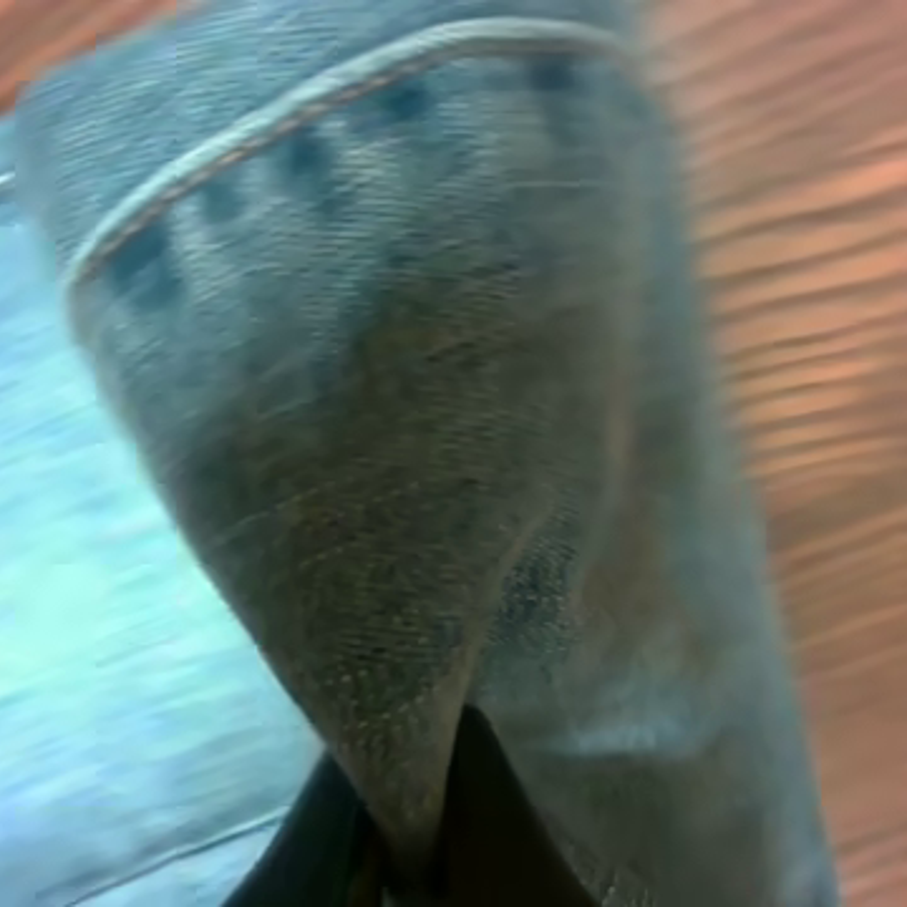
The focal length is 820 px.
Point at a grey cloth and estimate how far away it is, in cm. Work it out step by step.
Position in the image: (348, 185)
Edges: (182, 529), (720, 408)
Size in the image = sqrt((720 - 182)^2 + (529 - 408)^2) = 551 px
Actual size: about 13.9 cm
Depth = focal length * actual size / size in the image = 820 * 13.9 / 551 = 20.7 cm
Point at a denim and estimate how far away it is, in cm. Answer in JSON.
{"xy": [175, 454], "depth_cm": 21.2}
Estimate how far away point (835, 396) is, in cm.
19.1
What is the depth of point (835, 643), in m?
0.201
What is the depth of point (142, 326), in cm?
20.8
